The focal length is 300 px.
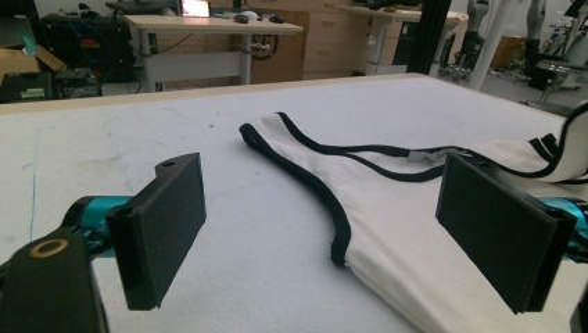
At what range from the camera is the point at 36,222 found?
175 millimetres

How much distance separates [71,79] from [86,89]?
2.59 inches

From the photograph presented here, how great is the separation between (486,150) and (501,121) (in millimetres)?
181

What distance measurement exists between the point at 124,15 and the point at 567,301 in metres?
1.59

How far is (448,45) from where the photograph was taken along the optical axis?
2.30 m

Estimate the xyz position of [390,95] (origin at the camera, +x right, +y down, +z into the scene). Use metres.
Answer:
(0.157, -0.117, 0.491)

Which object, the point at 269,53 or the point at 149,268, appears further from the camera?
the point at 269,53

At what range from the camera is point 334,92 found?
471mm

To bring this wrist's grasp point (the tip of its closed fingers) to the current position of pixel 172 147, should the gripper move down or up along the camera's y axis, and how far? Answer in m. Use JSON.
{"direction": "up", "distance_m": 0.024}

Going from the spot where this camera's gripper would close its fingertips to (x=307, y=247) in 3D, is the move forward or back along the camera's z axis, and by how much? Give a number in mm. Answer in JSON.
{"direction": "forward", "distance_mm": 68}

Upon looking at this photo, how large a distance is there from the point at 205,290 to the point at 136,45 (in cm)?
253.7

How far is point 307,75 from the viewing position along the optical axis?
8.980 feet

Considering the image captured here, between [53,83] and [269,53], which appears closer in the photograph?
[53,83]

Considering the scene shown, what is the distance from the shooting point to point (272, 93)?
0.43 metres

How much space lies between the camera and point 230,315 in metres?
0.14

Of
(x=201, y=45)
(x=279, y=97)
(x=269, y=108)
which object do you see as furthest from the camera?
(x=201, y=45)

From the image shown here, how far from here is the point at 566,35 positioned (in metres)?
3.65

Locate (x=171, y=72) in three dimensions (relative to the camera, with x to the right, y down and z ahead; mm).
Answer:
(-694, -529, 1692)

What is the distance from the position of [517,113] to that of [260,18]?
4.659 feet

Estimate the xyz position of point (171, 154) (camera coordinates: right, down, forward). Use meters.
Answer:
(-0.105, -0.010, 0.257)

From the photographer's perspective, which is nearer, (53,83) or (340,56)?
(53,83)

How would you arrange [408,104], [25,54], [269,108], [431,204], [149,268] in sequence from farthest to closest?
[25,54] → [408,104] → [269,108] → [431,204] → [149,268]

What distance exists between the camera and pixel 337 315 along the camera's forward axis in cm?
14.5

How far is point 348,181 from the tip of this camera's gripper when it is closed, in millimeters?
142

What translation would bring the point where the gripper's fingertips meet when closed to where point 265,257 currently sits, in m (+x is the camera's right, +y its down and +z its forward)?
(-0.026, 0.044, 0.057)

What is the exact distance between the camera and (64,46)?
1.99 m

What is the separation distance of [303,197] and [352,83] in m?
0.36
